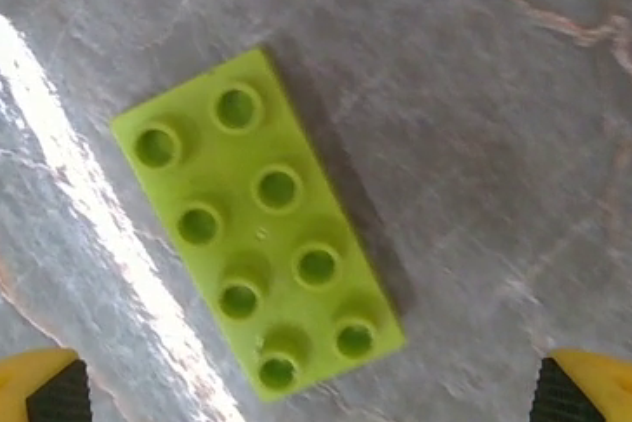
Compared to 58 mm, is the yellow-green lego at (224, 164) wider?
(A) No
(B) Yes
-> A
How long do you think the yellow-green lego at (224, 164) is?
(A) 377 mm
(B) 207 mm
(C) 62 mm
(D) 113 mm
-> C
